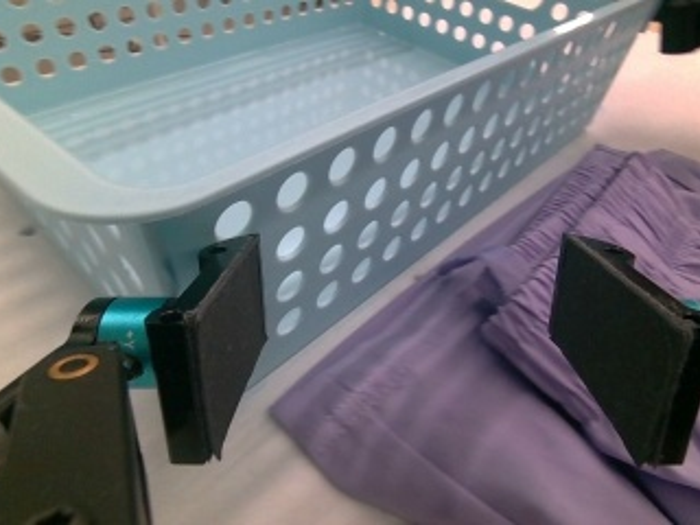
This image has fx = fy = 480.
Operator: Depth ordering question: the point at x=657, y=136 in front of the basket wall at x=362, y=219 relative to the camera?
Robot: No.
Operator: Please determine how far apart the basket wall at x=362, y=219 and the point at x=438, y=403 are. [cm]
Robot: That's roughly 5.5 cm.
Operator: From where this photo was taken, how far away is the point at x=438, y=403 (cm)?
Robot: Roughly 13.0 cm from the viewpoint.
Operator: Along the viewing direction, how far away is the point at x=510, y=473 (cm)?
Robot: 11.1 cm, roughly.
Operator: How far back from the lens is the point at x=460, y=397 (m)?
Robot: Around 0.130 m.
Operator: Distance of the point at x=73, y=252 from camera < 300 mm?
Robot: Yes.
